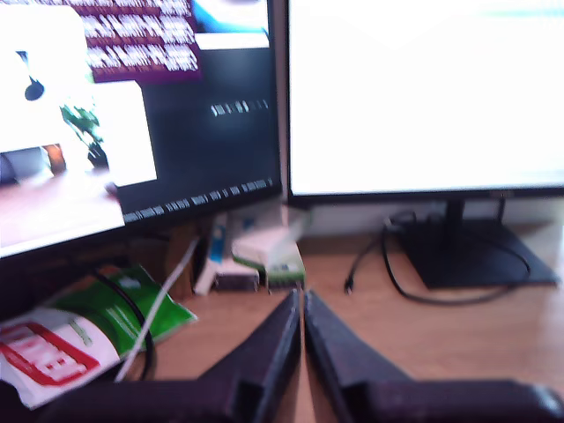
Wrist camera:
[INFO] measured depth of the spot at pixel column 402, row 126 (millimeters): 462
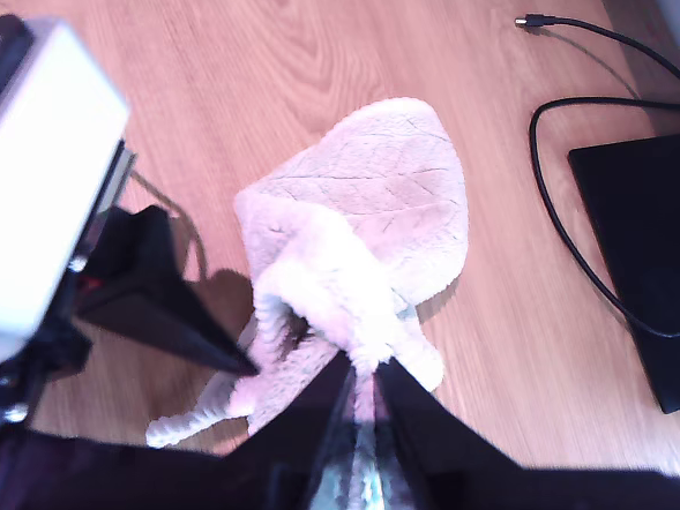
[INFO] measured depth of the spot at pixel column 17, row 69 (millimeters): 95
